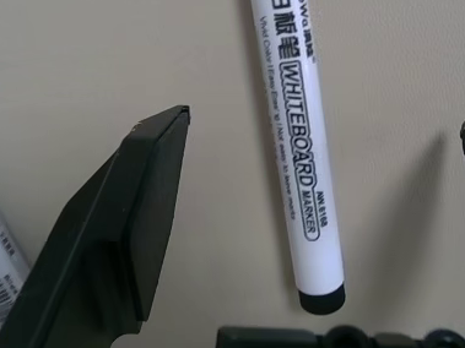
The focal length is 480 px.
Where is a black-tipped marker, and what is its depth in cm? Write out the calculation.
Pixel: (293, 167)
Edge pixels: (266, 94), (320, 86)
Size in the image = √((320 − 266)² + (94 − 86)²) = 55 px
True size ≈ 1.4 cm
Depth = focal length × true size / size in the image = 480 × 1.4 / 55 = 12.2 cm
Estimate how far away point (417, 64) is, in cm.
13.7
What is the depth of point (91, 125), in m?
0.137
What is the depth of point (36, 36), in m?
0.130
